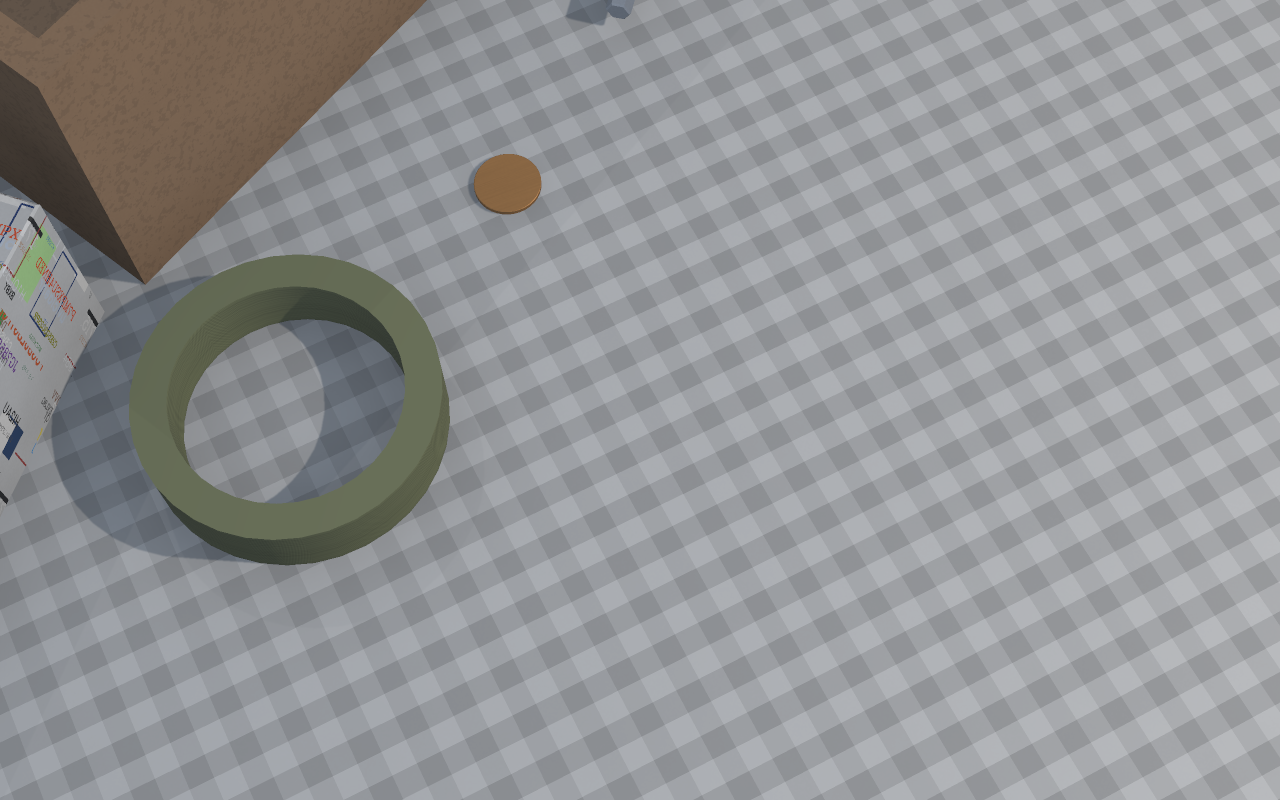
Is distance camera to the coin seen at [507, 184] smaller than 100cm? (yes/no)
yes
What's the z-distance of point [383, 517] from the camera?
58.0cm
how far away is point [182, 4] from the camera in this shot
55.3cm
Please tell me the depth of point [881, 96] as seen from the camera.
65.8cm
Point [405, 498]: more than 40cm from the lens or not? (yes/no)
yes
